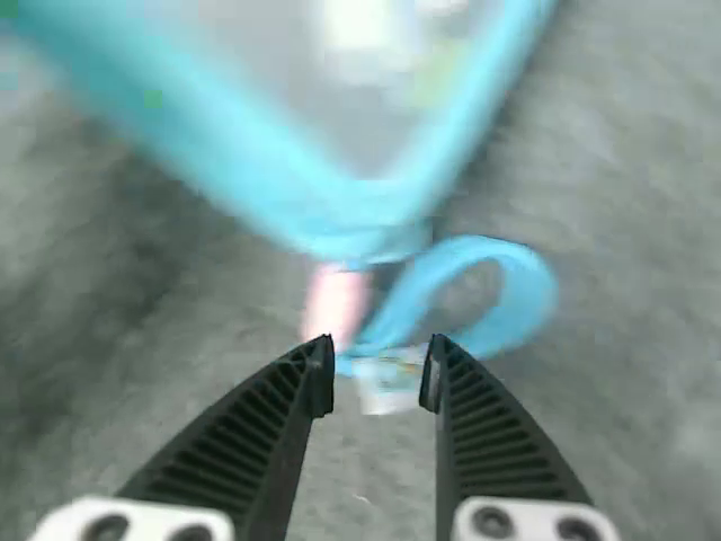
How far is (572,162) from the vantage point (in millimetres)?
201

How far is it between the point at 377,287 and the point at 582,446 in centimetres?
9.9

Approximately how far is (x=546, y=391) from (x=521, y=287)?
4.1 cm

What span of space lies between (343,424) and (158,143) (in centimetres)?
12.7

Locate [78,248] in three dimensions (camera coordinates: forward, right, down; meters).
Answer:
(0.196, -0.113, -0.009)

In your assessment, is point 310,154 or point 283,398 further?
point 310,154

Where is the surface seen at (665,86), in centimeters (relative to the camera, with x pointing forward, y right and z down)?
(20.3, 11.7, -7.4)

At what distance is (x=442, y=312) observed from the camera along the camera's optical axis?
199mm

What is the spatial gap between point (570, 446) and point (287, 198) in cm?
14.3

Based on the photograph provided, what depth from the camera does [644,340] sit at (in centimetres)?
19.7

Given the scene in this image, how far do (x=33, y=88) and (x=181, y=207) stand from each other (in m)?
0.075

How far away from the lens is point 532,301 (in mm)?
198

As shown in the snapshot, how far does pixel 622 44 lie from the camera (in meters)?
0.204

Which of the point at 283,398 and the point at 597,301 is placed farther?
the point at 597,301

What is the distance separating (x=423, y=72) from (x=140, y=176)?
11.7cm

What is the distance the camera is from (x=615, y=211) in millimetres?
199

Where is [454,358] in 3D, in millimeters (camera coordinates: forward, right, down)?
(124, 20, 22)

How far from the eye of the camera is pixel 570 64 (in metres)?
0.204

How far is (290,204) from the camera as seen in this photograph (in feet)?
0.618

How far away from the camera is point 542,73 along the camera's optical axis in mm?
203
